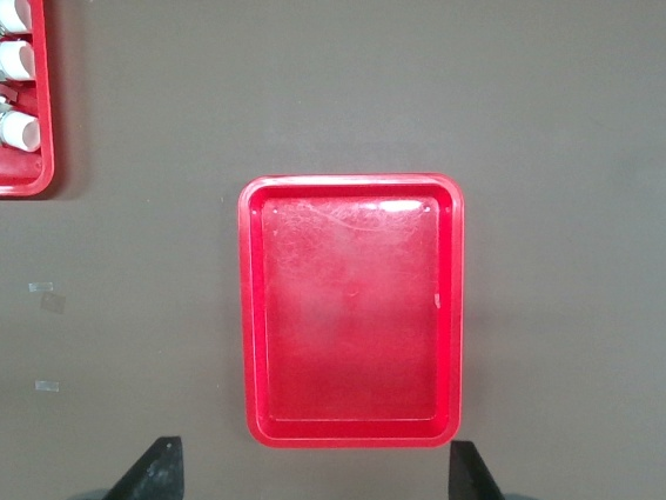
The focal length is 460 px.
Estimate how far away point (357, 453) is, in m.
0.598
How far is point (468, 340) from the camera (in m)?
0.578
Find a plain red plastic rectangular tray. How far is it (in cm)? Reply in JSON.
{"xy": [254, 319], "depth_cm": 55.5}
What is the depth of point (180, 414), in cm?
59.7
